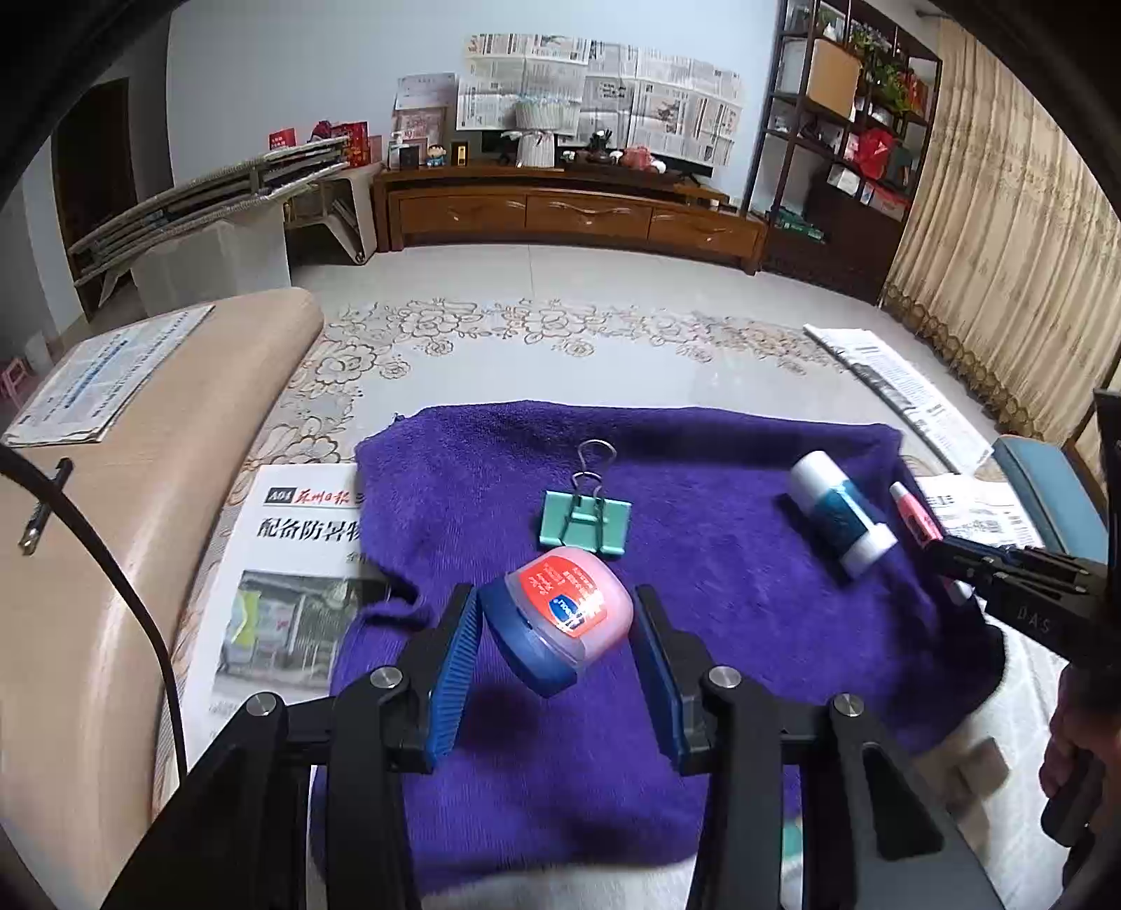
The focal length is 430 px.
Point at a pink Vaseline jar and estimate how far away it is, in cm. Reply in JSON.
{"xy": [554, 614], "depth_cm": 10.8}
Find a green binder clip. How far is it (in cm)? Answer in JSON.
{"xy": [593, 523], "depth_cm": 20.7}
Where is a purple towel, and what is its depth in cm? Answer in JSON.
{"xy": [566, 778], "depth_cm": 13.9}
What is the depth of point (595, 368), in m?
0.331
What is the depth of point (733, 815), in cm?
4.1
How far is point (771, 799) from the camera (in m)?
0.043
